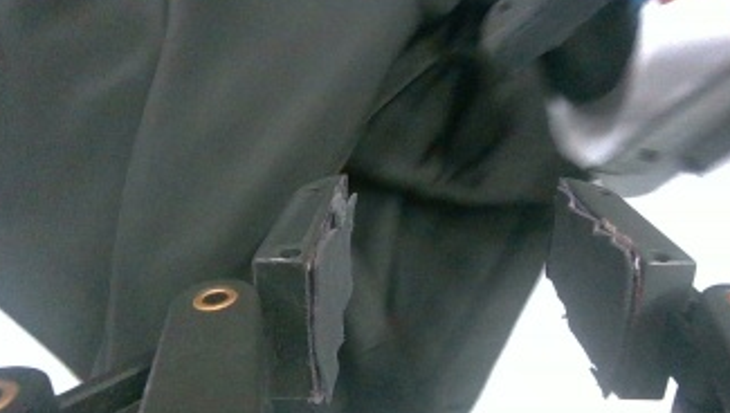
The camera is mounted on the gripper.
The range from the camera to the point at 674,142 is 10 cm.
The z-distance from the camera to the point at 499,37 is 13 cm.
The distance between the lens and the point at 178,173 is 15 cm.
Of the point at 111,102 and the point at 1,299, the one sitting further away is the point at 111,102.
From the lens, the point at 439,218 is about 16 cm away.
